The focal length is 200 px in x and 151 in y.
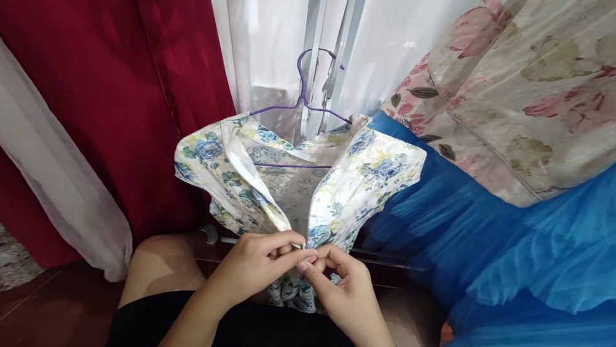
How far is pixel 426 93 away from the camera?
405mm

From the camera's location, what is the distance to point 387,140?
0.300 metres

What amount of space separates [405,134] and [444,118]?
0.351 ft

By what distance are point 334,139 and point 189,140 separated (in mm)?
228

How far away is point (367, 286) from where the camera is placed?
0.261m

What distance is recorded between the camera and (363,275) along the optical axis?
0.864ft

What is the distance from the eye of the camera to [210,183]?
339mm

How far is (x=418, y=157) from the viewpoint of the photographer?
12.54 inches

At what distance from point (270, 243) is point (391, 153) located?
23.1 cm

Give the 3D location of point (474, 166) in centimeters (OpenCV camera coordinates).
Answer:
(25.8, -1.4, 31.9)

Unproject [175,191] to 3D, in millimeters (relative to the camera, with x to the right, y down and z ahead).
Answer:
(-368, 66, 569)

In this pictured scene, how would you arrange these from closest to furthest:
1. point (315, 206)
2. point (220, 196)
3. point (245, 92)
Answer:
point (315, 206), point (220, 196), point (245, 92)

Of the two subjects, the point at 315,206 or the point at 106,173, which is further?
the point at 106,173

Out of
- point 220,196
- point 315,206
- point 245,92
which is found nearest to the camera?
point 315,206

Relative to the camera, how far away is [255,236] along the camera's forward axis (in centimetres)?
25.7

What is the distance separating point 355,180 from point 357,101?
1.258ft

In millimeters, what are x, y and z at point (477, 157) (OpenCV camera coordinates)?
(262, -34, 316)

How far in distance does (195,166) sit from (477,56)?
0.555 m

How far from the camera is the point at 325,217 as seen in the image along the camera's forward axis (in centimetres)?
28.2

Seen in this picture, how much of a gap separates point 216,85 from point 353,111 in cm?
37.0

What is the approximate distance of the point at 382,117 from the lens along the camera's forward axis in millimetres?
479

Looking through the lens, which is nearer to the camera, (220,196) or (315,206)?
(315,206)
